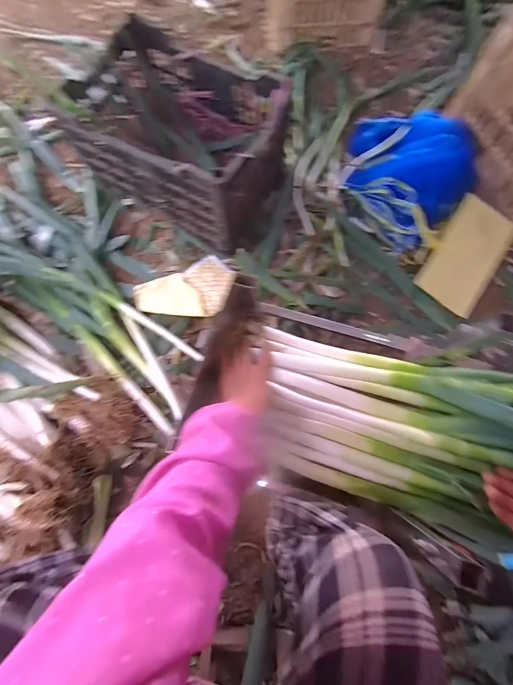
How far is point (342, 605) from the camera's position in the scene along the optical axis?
27.4 centimetres

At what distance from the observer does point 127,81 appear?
0.800 m

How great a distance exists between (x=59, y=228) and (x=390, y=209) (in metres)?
0.898

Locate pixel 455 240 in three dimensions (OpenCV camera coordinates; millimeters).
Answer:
(527, -271, 820)

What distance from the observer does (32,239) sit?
84.0 cm

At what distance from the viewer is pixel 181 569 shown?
0.743 feet

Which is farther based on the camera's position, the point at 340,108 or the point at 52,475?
the point at 340,108

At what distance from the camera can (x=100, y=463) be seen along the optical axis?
67.9cm

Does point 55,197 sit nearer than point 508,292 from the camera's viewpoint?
No

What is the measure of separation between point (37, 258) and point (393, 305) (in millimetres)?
957

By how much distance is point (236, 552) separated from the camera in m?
0.702

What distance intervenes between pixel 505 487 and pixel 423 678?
320mm

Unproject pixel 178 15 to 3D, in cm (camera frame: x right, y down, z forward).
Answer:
(-28.8, -121.0, 114.4)

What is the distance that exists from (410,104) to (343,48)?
285mm

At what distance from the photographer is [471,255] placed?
818 mm

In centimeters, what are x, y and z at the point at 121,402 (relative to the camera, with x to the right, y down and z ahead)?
(-30.9, 13.7, 70.7)

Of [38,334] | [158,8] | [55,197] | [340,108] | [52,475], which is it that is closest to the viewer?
[52,475]

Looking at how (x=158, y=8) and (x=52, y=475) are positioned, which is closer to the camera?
(x=52, y=475)

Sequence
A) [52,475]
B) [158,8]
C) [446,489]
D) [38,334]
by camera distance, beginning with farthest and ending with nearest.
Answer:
[158,8] > [38,334] > [52,475] > [446,489]

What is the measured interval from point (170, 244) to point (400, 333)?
66.3 centimetres

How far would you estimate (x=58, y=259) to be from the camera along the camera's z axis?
0.847m

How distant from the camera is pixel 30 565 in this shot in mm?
454

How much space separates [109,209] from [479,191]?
1011 millimetres
